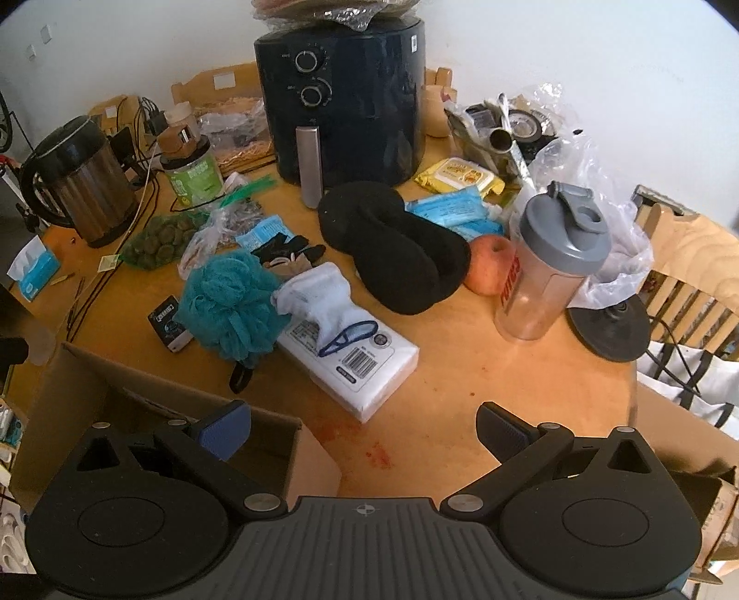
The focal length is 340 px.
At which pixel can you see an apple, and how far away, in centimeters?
[487, 270], 39.8 centimeters

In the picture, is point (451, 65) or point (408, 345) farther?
point (451, 65)

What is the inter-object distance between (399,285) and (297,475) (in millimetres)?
246

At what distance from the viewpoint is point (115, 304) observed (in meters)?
0.47

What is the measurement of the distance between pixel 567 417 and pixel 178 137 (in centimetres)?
68.2

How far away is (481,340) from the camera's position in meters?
0.40

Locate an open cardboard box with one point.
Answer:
(131, 404)

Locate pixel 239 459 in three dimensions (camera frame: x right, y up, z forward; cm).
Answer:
(-13.3, -14.7, 33.1)

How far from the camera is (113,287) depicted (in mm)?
487

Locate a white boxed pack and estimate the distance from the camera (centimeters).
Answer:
[353,363], 33.7 centimeters

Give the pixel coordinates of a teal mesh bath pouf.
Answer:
(229,300)

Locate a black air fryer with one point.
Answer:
(342, 93)

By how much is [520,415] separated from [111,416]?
0.45 m

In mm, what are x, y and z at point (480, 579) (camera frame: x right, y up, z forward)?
(16, -37, 37)

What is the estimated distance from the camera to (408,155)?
522 mm

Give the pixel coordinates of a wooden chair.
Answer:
[688,258]

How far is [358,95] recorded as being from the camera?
401mm

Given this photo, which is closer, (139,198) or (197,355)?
(197,355)

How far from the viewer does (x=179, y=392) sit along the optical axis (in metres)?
0.21

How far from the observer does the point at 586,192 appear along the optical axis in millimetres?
254

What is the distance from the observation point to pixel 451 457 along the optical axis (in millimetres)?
331

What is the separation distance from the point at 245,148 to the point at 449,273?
20.75 inches

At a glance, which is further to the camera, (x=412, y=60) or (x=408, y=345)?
(x=412, y=60)
